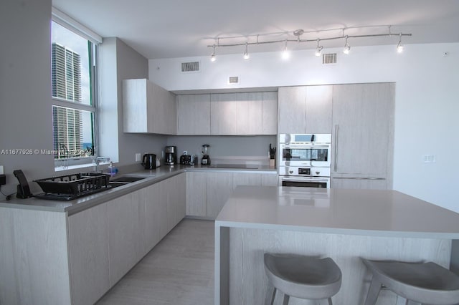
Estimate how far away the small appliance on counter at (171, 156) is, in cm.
393.9
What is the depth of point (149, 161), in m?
3.28
